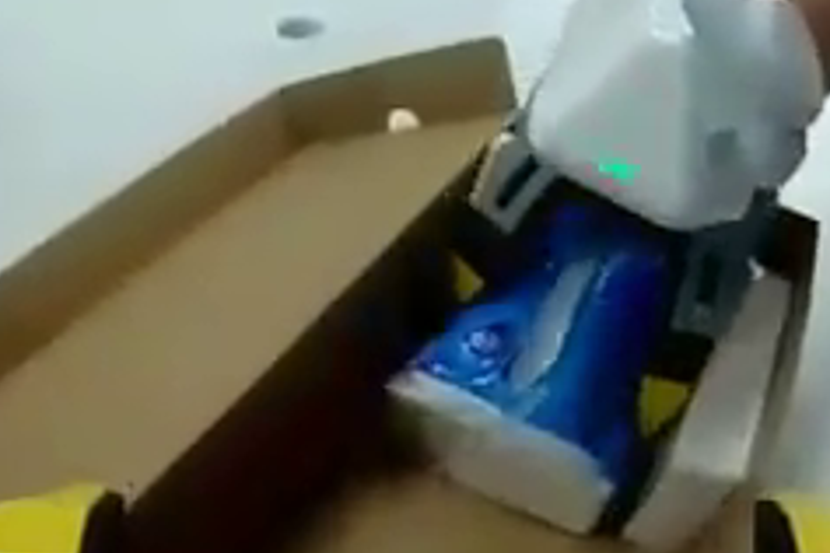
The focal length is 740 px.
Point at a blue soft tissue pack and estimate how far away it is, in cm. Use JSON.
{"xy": [516, 397], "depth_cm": 26.2}
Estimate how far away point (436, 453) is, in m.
0.286
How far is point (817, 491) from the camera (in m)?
0.287
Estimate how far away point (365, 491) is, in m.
0.283
